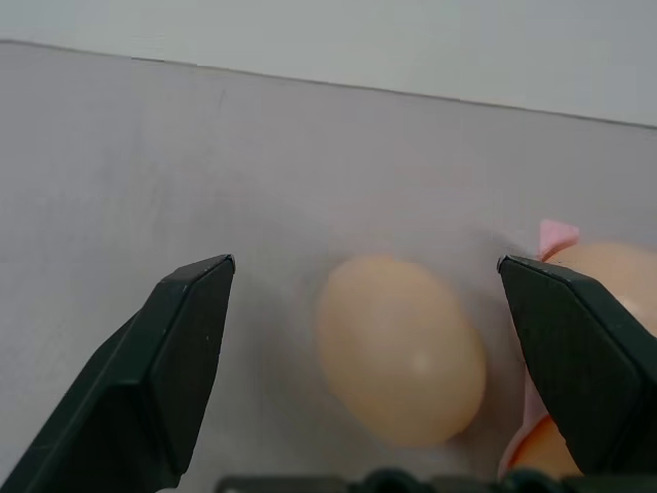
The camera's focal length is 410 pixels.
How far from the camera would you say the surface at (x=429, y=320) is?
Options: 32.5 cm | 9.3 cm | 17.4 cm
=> 9.3 cm
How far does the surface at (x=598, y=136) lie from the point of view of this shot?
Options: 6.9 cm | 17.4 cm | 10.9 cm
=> 17.4 cm
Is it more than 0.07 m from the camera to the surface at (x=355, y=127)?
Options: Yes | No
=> Yes
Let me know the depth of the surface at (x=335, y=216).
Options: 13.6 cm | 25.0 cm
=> 13.6 cm
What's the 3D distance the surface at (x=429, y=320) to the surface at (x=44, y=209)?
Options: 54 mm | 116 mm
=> 116 mm
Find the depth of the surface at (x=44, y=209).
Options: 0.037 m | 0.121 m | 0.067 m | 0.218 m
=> 0.121 m
